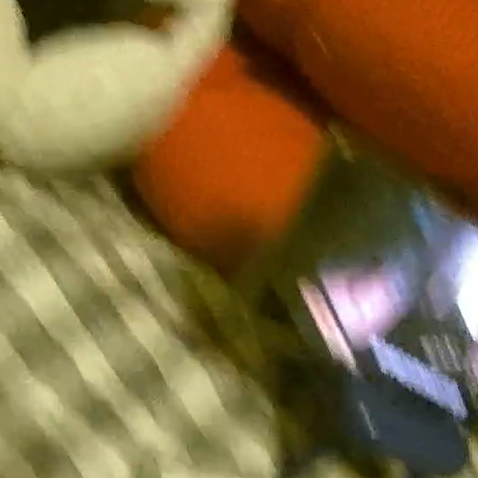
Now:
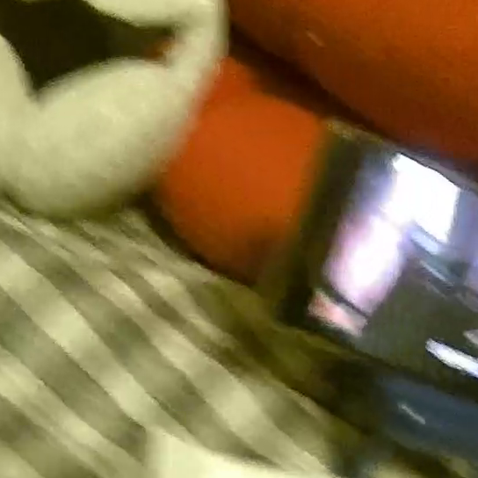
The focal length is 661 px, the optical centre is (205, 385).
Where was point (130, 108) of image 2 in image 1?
[125, 78]
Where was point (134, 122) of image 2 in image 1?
[129, 93]
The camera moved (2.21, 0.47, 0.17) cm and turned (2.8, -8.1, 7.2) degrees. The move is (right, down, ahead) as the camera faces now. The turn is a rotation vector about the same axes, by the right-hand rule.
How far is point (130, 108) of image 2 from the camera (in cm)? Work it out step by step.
In image 1: (125, 78)
Lens distortion: too large to triangulate
Depth: about 27.9 cm
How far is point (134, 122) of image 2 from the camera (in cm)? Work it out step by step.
In image 1: (129, 93)
Lens distortion: too large to triangulate
Depth: about 28.2 cm
